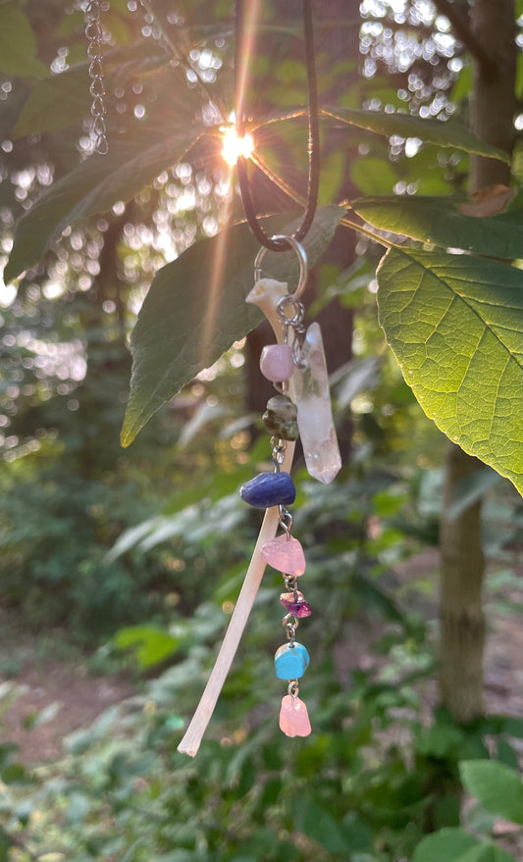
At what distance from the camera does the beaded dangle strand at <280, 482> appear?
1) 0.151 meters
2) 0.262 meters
1)
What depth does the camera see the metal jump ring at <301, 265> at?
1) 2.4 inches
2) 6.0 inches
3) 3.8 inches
2)
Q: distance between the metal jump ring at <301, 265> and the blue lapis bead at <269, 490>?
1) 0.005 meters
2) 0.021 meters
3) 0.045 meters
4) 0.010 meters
3)
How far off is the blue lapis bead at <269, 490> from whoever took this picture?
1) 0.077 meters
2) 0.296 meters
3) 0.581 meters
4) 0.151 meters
4)
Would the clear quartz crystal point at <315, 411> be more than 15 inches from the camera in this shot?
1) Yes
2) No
2)
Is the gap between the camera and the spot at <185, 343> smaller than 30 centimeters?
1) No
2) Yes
2)
